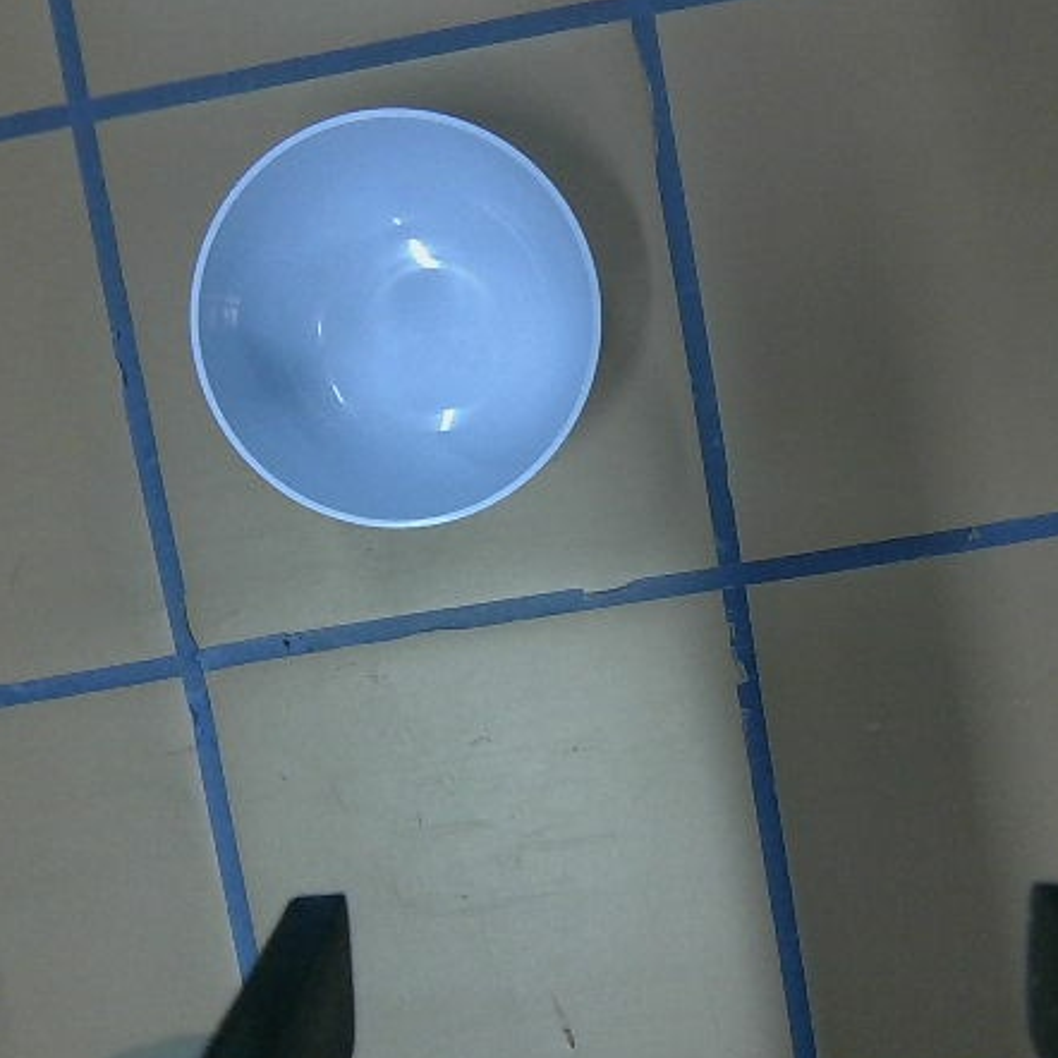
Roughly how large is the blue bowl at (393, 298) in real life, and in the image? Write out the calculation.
True span ≈ 14.8 cm
Opposite edges: (396, 108), (396, 525)
Span in the image = 525 - 108 = 417 px
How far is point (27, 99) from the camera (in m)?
0.471
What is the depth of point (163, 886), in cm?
50.1
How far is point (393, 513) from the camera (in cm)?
41.0
